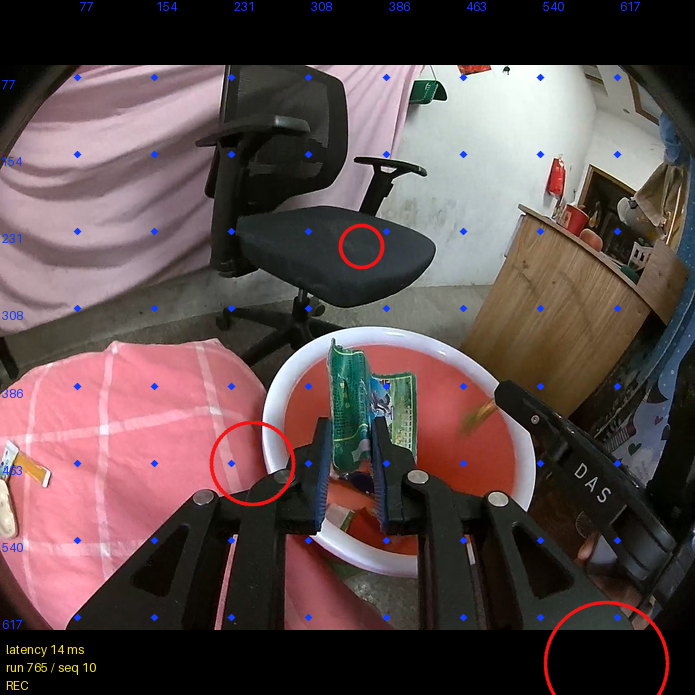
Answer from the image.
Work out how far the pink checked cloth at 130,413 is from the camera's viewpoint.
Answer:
~15.5 cm
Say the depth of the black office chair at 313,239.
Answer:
~44.8 cm
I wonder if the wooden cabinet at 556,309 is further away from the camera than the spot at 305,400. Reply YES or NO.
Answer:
YES
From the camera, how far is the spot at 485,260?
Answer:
~178.0 cm
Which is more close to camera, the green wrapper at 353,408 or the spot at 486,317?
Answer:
the green wrapper at 353,408
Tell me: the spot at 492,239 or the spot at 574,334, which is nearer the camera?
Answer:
the spot at 574,334
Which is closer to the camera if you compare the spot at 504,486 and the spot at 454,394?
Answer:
the spot at 504,486
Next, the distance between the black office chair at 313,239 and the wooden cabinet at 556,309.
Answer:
~56.4 cm
